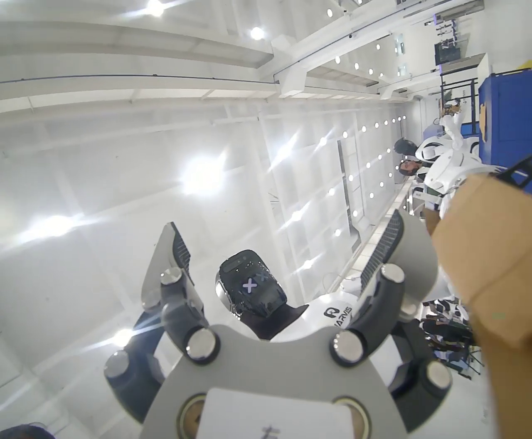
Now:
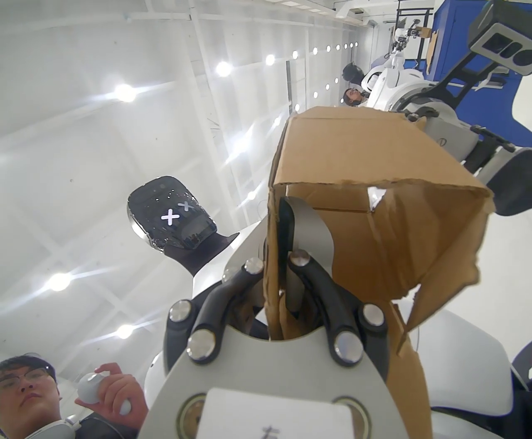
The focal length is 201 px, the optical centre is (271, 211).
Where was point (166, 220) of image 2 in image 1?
[246, 288]
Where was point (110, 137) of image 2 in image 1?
[190, 210]
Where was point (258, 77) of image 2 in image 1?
[312, 156]
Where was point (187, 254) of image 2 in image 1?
[260, 321]
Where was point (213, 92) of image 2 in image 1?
[273, 171]
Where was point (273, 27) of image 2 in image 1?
[323, 116]
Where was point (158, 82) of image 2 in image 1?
[230, 167]
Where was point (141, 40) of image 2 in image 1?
[220, 139]
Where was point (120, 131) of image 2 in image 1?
[198, 205]
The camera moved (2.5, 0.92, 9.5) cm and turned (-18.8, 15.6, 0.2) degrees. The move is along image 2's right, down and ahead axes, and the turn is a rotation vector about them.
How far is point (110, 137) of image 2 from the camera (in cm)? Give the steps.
Match in image 1: (190, 210)
Lens distortion: too large to triangulate
Depth ≈ 288.7 cm
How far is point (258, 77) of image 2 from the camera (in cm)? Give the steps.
Match in image 1: (312, 156)
Lens distortion: small
Corrected for the turn = (312, 156) rotated by (18.8, -15.6, -0.2) degrees = (258, 77)
Parallax in x = 258 - 258 = 0 px, too small to triangulate
Depth ≈ 467.5 cm
